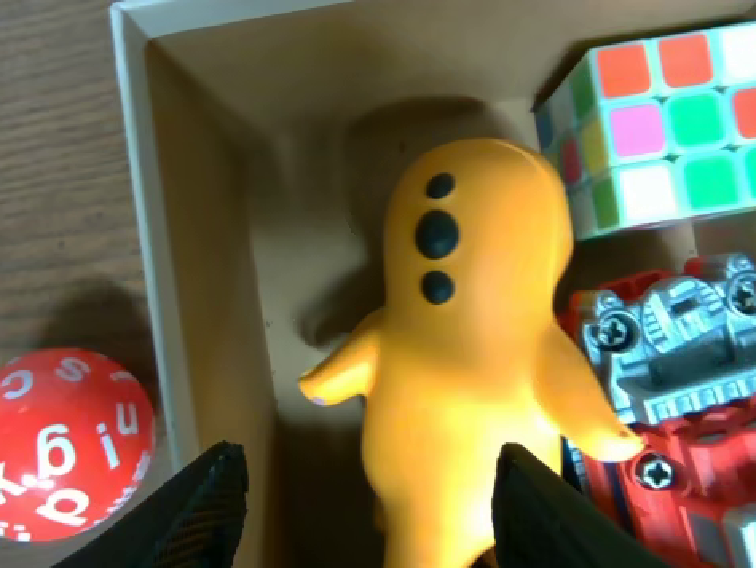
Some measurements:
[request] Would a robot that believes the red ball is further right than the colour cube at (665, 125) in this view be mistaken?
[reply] Yes.
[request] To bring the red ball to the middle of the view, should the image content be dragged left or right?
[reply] Right.
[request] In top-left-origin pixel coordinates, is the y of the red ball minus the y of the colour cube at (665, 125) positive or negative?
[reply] Positive.
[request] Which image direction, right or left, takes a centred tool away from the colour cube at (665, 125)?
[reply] Left.
